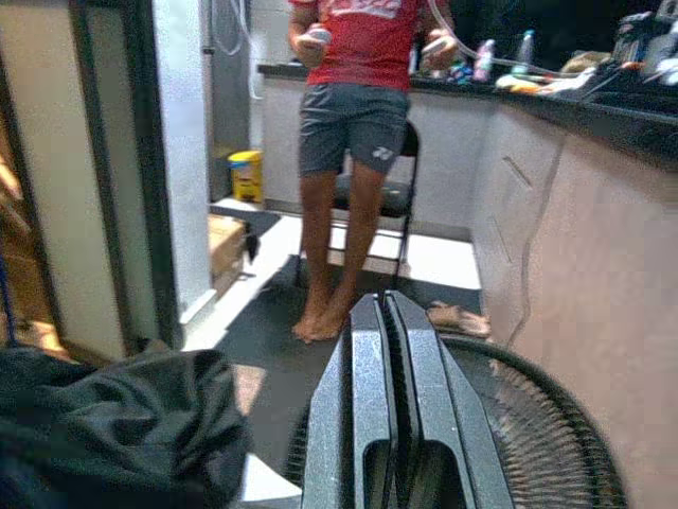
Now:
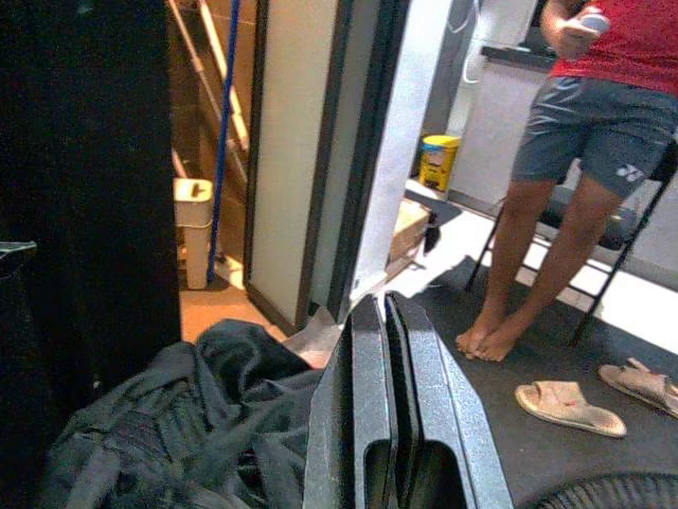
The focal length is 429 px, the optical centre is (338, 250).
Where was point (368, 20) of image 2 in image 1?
[117, 52]
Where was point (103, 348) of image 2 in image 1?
out of view
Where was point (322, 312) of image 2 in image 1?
[156, 345]
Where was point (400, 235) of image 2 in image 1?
[219, 251]
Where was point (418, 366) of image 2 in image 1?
on the gripper
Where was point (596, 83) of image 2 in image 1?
[340, 86]
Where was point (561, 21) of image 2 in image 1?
[297, 36]
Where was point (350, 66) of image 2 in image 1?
[110, 97]
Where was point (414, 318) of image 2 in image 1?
on the gripper
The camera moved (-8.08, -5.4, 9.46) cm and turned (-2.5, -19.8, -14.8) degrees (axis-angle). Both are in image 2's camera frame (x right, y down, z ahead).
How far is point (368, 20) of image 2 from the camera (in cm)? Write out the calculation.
Same point in image 1: (117, 52)
Lens distortion: small
With the camera's turn undone = (117, 52) rotated by (2.5, 19.8, 14.8) degrees = (332, 19)
Shift in x = 332 − 368 = -36 px
Pixels from centre = 332 − 338 = -6 px
Depth = (focal length × move right − pixels from centre × move ahead) / shift = (429 × (-8.08) − (-6) × 9.46) / (-36) = (-3466.32 − (-56.76)) / (-36) = -3409.56 / (-36) = 94.7 cm
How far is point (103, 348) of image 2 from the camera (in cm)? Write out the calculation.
Same point in image 1: out of view, so can't triangulate
Depth ≈ 39.1 cm
